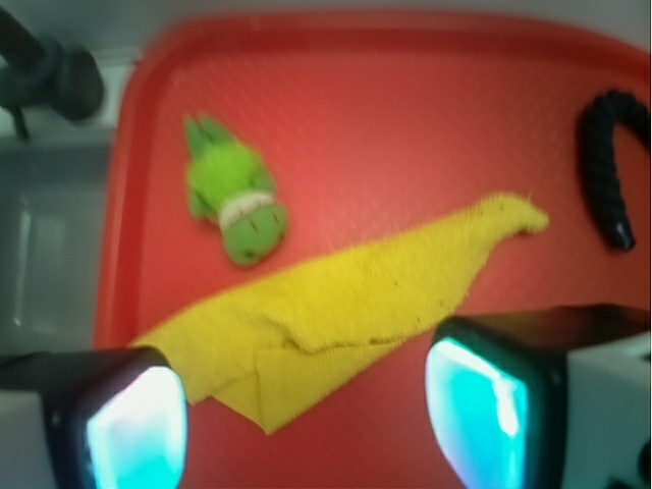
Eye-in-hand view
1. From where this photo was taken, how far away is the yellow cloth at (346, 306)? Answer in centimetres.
16 cm
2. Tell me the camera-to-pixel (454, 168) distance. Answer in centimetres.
18 cm
